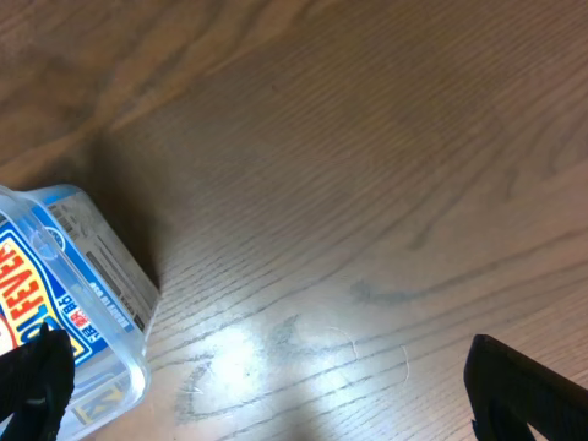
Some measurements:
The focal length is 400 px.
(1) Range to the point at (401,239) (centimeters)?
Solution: 29.8
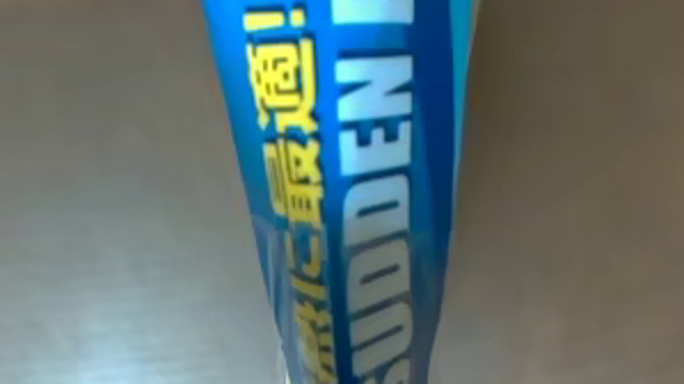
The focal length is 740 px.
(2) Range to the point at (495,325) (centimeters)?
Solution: 23.8
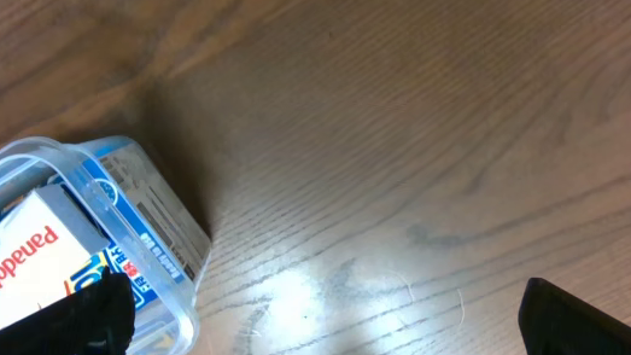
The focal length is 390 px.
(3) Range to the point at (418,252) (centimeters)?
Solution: 30.6
